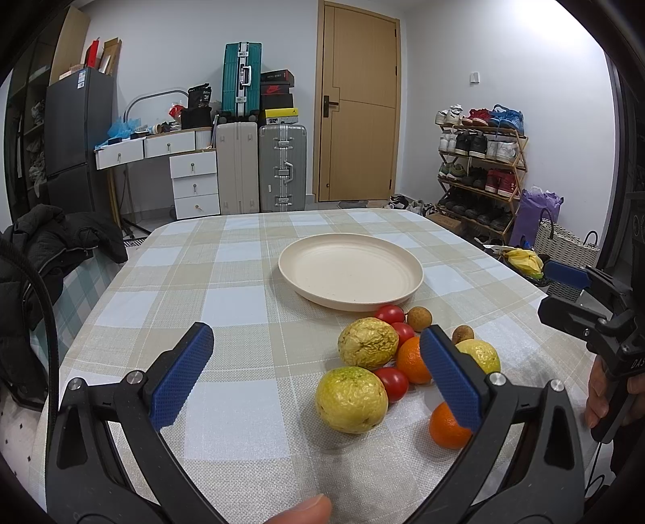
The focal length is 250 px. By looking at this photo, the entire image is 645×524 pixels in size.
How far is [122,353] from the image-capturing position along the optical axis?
0.564ft

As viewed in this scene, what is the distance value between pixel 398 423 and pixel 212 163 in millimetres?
2143

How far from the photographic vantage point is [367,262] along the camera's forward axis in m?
0.373

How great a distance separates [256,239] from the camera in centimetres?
43.8

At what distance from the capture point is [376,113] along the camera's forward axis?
2.876 m

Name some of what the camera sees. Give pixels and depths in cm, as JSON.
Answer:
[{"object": "tan wooden door", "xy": [357, 109], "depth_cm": 279.3}, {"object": "beige-and-white checked tablecloth", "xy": [226, 290], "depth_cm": 28.8}, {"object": "white drawer desk", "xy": [177, 169], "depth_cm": 178.6}]

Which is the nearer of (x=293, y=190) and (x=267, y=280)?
(x=267, y=280)

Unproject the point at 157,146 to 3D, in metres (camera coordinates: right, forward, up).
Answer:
(-1.353, 1.653, 0.914)

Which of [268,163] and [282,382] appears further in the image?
[268,163]

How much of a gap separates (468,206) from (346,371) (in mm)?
2263

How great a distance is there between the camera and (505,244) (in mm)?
1449

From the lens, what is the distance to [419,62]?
2356mm

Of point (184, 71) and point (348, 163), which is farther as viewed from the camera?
point (348, 163)

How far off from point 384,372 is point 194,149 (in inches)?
85.65

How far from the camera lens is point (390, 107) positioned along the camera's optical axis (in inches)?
113.24

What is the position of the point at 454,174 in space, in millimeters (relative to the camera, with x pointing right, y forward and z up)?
(1272, 1951, 727)

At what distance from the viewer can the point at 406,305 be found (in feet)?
0.916

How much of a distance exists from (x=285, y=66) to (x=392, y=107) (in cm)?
153.9
